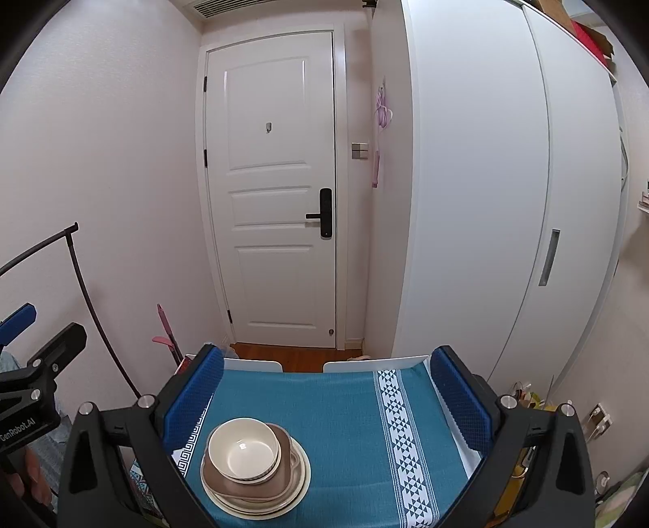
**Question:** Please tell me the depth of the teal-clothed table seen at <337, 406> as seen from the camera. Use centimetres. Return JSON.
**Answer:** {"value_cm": 49.3}

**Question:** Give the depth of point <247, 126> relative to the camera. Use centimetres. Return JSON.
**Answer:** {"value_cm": 115.4}

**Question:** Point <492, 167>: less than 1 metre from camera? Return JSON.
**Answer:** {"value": true}

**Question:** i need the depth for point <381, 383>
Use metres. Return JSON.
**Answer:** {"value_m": 0.543}

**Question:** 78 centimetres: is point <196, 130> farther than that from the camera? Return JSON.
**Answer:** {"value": true}

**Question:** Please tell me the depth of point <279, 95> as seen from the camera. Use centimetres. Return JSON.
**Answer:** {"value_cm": 106.5}

